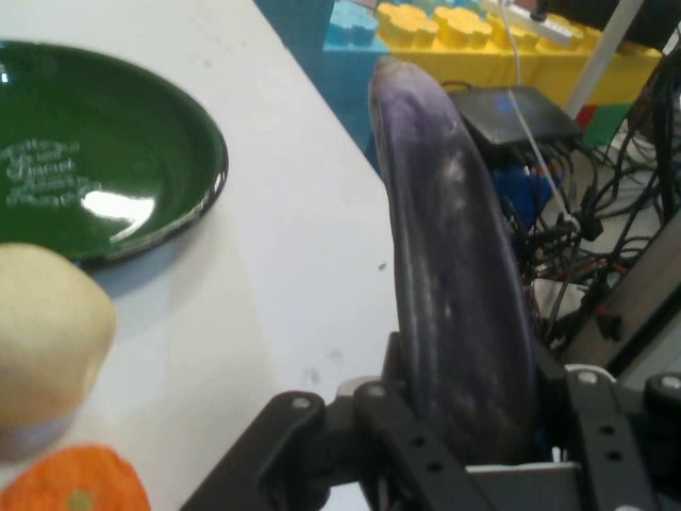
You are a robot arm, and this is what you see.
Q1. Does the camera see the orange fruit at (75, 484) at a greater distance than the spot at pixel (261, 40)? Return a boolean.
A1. false

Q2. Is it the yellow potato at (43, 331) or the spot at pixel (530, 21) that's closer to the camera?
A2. The yellow potato at (43, 331), by the look of it.

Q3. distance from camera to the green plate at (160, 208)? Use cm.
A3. Around 40.3 cm.

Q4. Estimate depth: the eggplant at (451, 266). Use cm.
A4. 16.0 cm.

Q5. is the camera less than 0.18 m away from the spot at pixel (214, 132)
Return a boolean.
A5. false

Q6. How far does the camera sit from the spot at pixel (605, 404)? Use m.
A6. Looks like 0.125 m.

